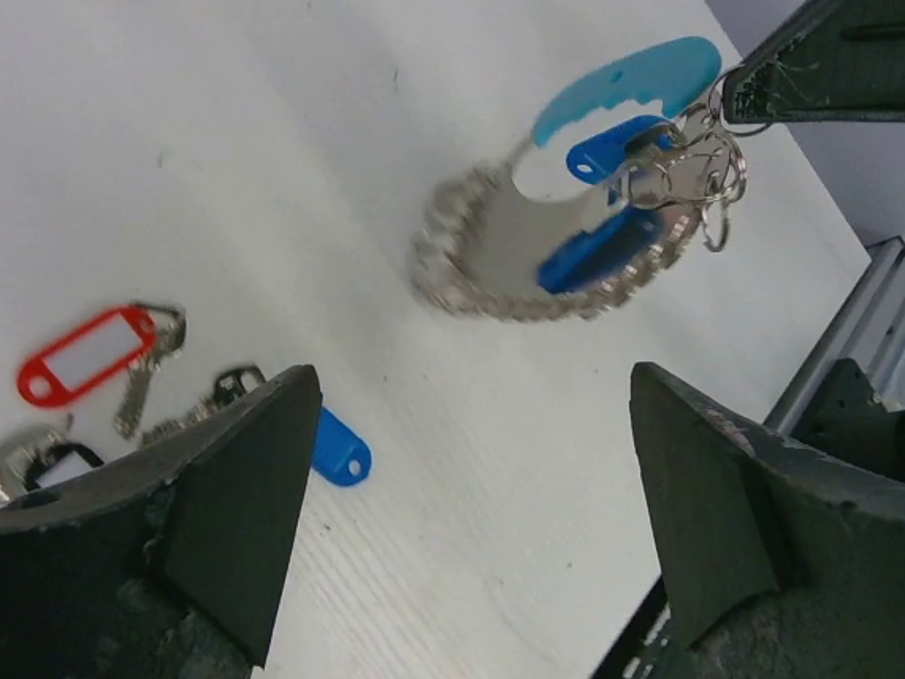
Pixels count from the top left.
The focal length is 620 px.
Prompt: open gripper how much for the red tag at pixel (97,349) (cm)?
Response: 2.2 centimeters

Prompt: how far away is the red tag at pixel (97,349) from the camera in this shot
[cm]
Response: 22.7 centimeters

